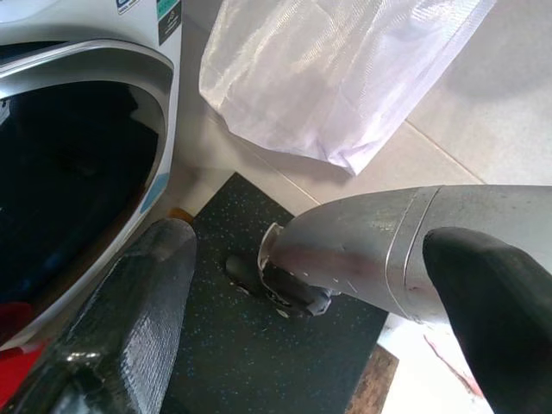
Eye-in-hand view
What is the true 3D distance from pixel column 222, row 168 to the pale plastic bag at column 336, row 68? 54.0 centimetres or so.
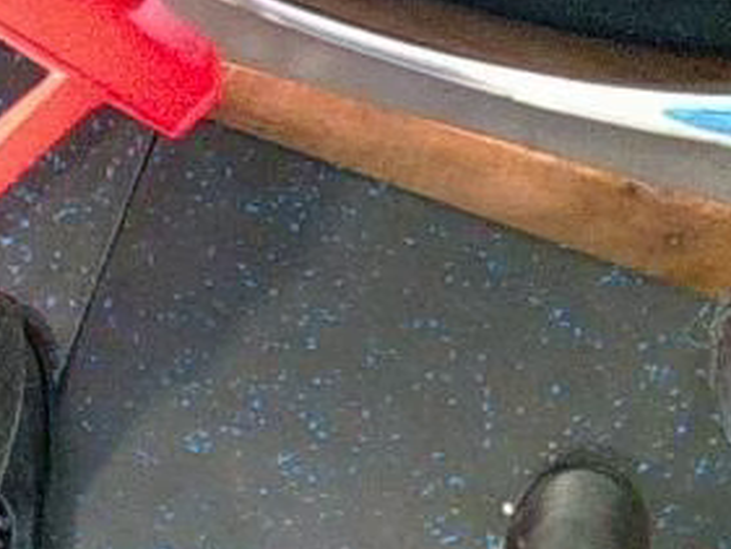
What is the true 3D distance from pixel column 266, row 292 to pixel column 612, row 417? 20.7 centimetres or so.
